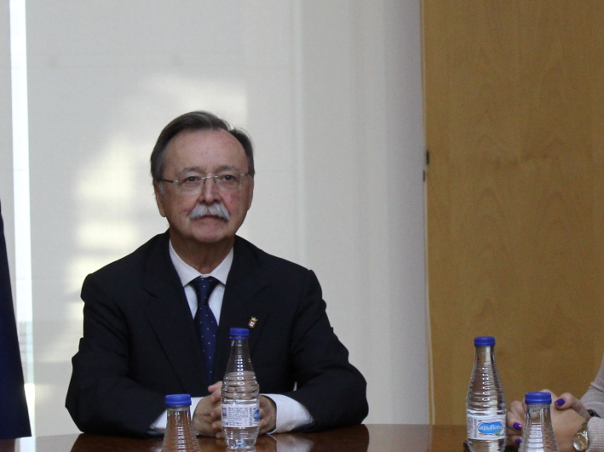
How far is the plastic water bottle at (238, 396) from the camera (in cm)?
279.1
